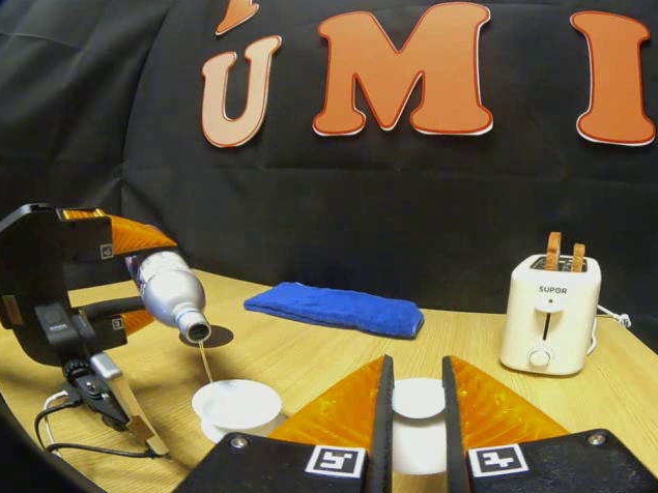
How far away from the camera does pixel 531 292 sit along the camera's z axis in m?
0.338

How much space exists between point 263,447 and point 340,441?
0.025m

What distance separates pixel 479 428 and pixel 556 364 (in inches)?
13.69

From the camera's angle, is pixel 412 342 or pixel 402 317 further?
pixel 402 317

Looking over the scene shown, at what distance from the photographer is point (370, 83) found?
56.3 centimetres

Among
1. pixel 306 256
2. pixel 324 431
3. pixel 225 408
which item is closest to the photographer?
pixel 324 431

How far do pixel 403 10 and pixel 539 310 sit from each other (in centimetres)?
66.2

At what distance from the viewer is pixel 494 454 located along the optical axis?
2.58 inches

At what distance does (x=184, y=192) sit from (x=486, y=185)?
0.806 meters

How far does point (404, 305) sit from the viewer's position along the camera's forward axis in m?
0.643

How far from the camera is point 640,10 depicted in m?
0.232

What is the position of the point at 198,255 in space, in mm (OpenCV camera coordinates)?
(-392, 37, 931)

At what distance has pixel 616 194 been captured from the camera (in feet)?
1.278

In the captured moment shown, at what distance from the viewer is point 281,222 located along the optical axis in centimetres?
75.4

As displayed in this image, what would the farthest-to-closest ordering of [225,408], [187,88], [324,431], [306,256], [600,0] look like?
[187,88] → [306,256] → [600,0] → [225,408] → [324,431]

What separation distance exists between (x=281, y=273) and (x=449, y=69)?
2.044 ft

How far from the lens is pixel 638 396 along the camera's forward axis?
22.2 cm

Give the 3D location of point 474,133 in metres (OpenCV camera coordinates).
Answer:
(0.241, -0.220, 0.491)

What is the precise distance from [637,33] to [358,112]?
587 millimetres

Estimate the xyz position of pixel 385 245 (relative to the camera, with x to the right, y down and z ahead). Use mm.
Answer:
(112, -1, 647)

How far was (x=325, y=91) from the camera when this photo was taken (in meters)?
0.618

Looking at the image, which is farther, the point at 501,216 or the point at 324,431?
the point at 501,216

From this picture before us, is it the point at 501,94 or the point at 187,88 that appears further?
the point at 187,88
